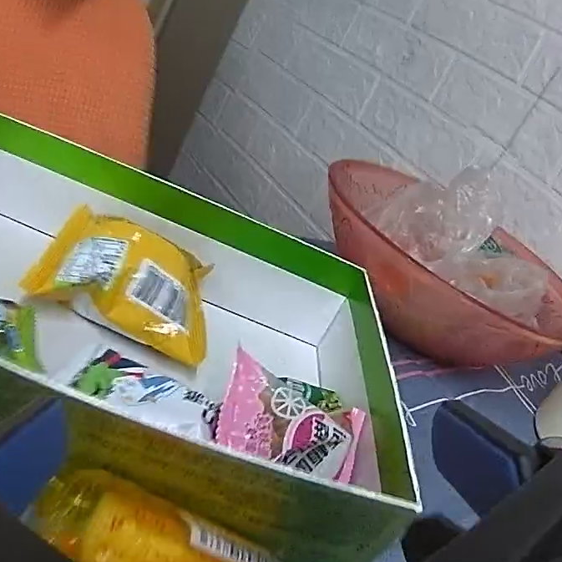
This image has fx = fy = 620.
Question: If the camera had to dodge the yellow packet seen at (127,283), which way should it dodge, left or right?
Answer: Right

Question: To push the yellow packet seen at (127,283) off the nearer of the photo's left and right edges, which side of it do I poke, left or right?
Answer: Right

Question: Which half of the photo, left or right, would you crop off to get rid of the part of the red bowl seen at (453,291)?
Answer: Right

